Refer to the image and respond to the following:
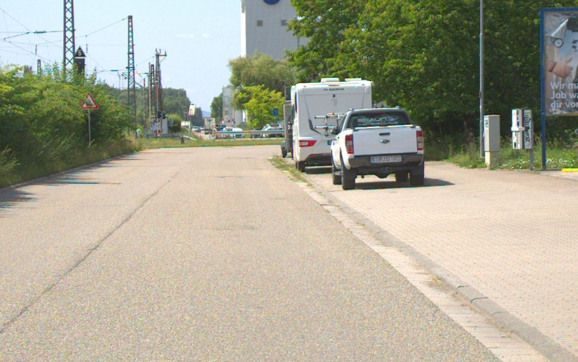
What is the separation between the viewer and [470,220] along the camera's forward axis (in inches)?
964

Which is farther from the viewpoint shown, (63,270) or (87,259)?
(87,259)

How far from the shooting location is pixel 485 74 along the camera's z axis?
56594mm

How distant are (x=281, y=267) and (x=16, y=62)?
96.7 feet

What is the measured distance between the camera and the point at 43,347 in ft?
36.8

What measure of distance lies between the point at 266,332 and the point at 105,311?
1.84 metres

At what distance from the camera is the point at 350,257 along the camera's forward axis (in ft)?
61.9

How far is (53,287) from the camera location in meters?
15.2

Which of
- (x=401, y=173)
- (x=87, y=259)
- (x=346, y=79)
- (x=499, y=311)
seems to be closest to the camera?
(x=499, y=311)

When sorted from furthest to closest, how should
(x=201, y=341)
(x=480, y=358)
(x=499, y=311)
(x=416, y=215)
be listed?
(x=416, y=215) → (x=499, y=311) → (x=201, y=341) → (x=480, y=358)

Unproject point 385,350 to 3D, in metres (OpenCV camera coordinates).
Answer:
(0.64, 1.12, 11.23)

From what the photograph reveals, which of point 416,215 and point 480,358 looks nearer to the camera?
point 480,358

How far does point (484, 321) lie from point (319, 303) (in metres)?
1.65

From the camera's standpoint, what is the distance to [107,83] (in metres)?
73.1

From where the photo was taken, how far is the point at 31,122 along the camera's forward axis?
43.3 m

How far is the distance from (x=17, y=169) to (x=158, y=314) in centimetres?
2596

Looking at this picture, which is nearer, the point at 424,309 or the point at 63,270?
the point at 424,309

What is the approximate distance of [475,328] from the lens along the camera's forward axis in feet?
41.3

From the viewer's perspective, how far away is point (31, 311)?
13319mm

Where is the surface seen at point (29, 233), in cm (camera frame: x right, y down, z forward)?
(-354, 71, 2270)

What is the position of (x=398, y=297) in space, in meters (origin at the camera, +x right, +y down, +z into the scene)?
(0.95, 1.01, 14.57)

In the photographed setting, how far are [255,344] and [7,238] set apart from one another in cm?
1056

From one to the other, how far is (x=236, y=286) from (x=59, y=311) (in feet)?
8.32
